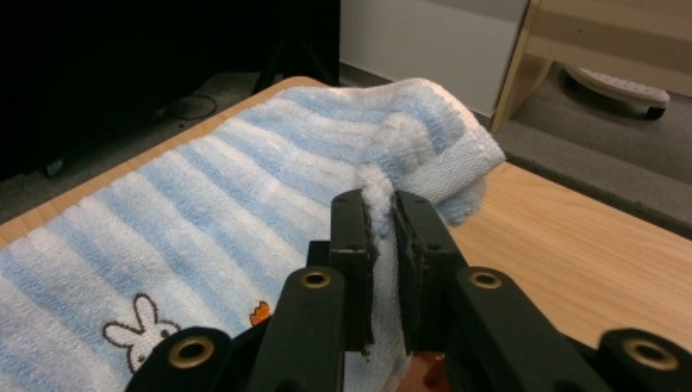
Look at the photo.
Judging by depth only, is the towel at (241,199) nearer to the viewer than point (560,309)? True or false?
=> true
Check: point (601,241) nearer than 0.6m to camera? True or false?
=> true
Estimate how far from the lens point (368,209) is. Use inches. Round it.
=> 4in
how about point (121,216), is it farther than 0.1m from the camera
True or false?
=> true
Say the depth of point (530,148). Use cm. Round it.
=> 134cm
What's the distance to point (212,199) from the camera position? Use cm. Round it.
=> 15cm
